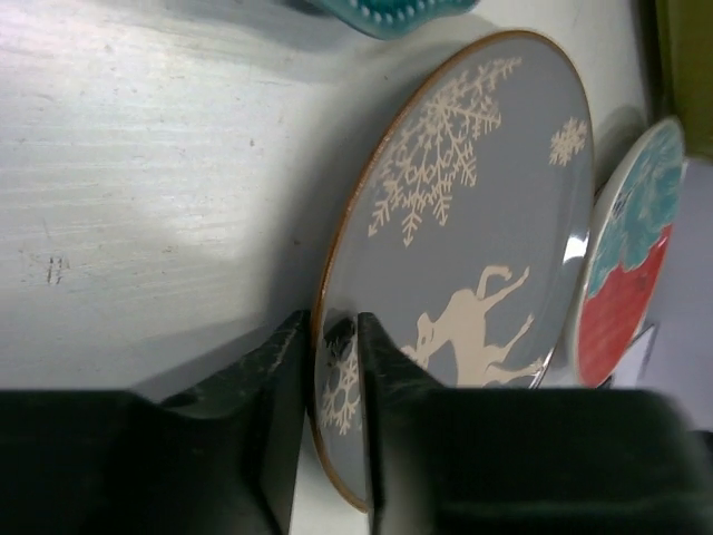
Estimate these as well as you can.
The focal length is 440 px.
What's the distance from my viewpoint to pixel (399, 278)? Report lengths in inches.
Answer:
About 6.7 inches from the camera.
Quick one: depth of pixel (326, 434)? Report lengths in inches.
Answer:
Roughly 6.0 inches.
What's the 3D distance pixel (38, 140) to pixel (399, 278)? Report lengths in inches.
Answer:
It's about 4.7 inches.
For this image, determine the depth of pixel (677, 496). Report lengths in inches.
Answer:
Depth: 1.2 inches.
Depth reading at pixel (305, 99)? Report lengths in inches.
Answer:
Depth: 5.0 inches.
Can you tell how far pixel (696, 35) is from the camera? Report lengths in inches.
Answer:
10.5 inches, roughly.
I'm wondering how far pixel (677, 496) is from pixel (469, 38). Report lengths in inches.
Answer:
It's about 7.1 inches.
